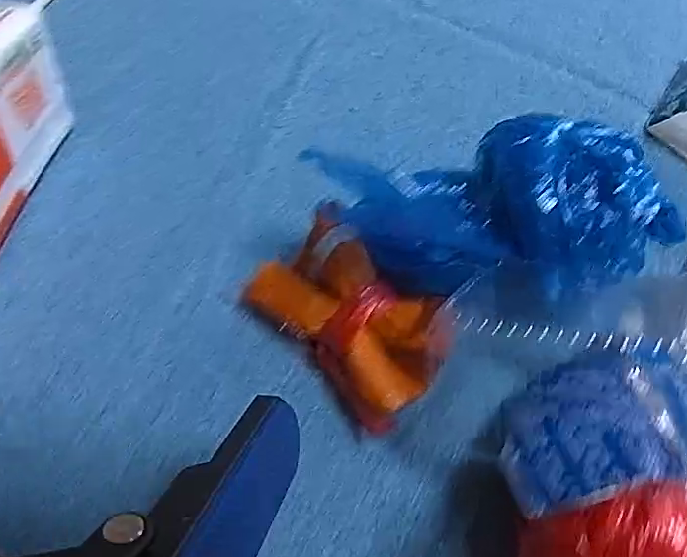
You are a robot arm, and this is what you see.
When the surface at x=553, y=449 and the surface at x=345, y=107 are compared by distance to the camera, the closer is the surface at x=553, y=449.
Comparing how far the surface at x=192, y=350 and the surface at x=626, y=164 are from the camera, the farther is the surface at x=192, y=350.
Subtracting the depth of the surface at x=679, y=554 from that of the surface at x=453, y=485 gives 5.5 centimetres.
The estimated depth of the surface at x=524, y=430 from the camera is 17.3 centimetres.
